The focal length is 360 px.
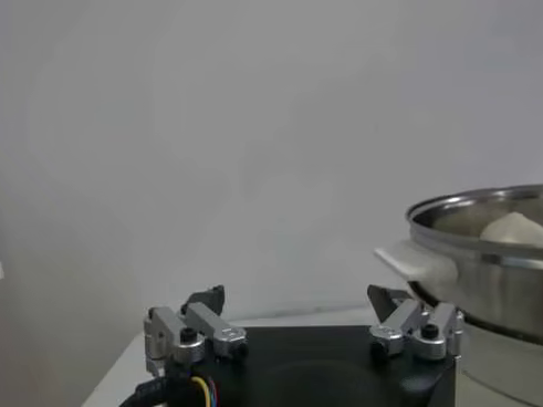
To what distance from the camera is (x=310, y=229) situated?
0.663 meters

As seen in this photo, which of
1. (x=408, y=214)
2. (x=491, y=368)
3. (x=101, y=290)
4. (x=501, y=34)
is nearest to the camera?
(x=491, y=368)

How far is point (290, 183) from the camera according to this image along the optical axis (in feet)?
2.131

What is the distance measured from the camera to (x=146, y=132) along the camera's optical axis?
63.8 centimetres

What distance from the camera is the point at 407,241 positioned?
1.154 feet

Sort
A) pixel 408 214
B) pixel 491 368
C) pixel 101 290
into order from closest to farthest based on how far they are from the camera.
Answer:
pixel 491 368, pixel 408 214, pixel 101 290

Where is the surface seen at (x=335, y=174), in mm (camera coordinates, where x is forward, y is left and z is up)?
(645, -114, 52)

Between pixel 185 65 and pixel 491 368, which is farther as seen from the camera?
pixel 185 65

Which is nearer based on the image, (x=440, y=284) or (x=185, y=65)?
(x=440, y=284)

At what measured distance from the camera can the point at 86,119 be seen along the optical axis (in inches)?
25.05

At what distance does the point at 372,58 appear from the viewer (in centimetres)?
61.0

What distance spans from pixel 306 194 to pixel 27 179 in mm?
503

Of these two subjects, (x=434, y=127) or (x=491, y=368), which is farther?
(x=434, y=127)

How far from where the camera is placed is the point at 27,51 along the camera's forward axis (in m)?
0.618

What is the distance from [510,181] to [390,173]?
219 millimetres

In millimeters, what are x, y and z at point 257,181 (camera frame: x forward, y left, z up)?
(650, 25, 38)

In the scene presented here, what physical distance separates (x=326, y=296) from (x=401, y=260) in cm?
38.2

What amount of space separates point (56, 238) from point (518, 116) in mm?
858

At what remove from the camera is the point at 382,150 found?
637mm

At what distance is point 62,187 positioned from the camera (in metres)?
0.658

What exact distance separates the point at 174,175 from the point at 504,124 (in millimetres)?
589

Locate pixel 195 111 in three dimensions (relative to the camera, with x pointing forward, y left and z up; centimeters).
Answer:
(63.1, 13.1, 15.9)

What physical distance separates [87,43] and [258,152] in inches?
13.28
